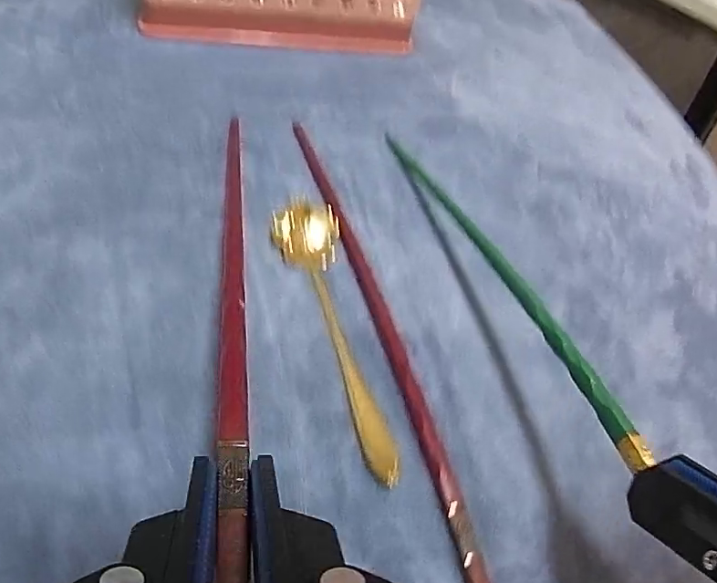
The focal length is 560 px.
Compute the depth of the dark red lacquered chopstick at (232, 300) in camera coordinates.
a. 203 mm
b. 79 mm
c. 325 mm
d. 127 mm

a. 203 mm

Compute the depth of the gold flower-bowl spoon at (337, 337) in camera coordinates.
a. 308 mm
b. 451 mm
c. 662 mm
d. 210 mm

d. 210 mm

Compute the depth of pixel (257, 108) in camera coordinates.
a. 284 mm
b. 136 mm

a. 284 mm

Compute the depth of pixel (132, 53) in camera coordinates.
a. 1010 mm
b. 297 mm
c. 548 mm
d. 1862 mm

b. 297 mm

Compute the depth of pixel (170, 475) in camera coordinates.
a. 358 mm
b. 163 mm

b. 163 mm

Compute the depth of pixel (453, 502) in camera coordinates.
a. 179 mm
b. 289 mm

a. 179 mm

